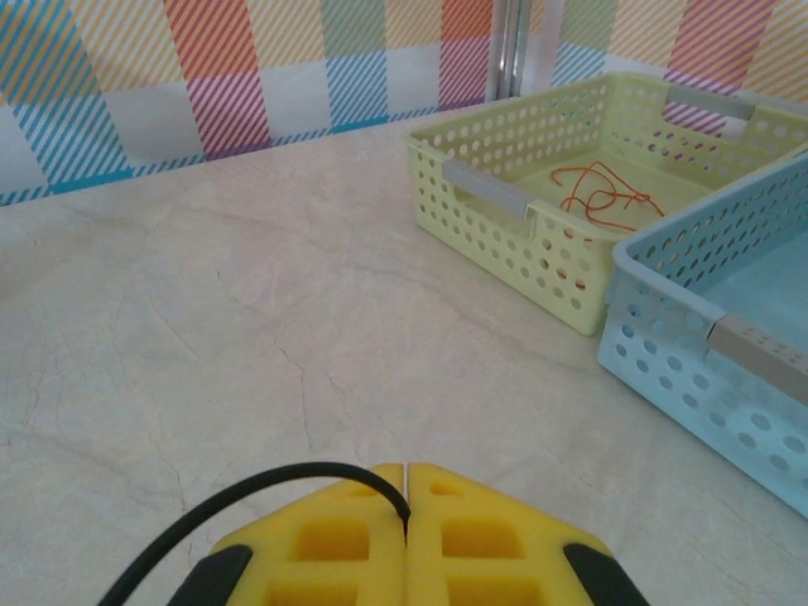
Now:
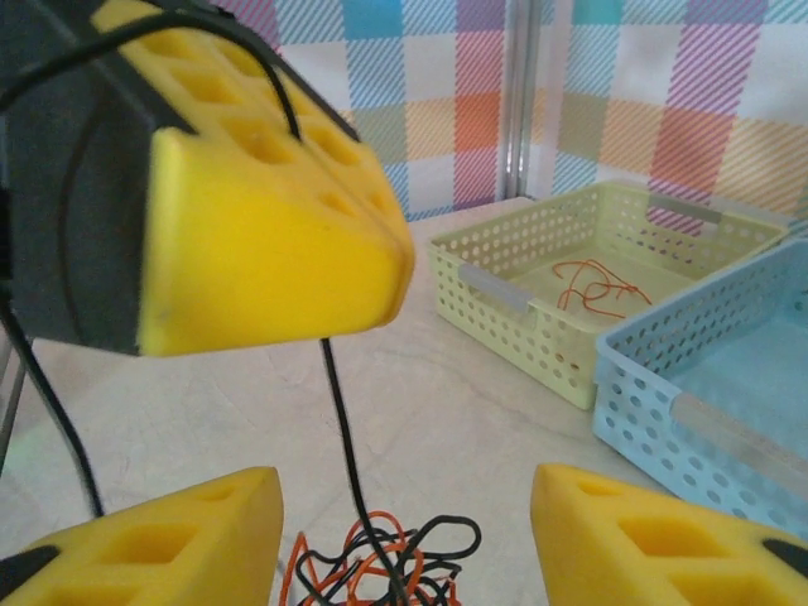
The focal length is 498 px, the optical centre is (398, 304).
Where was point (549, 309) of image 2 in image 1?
[554, 213]
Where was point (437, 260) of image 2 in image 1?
[418, 158]
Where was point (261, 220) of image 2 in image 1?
moved
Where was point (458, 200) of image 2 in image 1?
[444, 100]
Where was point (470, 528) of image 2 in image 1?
hidden
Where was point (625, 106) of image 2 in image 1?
out of view
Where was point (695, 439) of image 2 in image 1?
[733, 373]
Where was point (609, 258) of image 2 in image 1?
[614, 164]
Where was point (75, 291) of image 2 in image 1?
moved
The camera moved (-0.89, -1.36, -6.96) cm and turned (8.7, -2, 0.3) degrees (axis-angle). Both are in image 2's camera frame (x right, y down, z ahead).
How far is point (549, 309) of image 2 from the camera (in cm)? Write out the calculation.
Match in image 1: (554, 213)
Lens distortion: small
With the camera's turn undone = (554, 213) rotated by (-8.7, 2, -0.3) degrees = (570, 288)
Shift in x = 570 - 549 = 21 px
Pixels from centre = 570 - 398 = 172 px
Depth = (focal length * move right - pixels from centre * move ahead) / shift = (498 * (-0.89) - 172 * (-6.96)) / 21 = (-443.22 - (-1197.12)) / 21 = 753.9 / 21 = 35.9 cm
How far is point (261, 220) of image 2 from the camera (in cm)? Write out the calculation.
Match in image 1: it moved, so can't triangulate
Estimated depth ≈ 6.6 cm
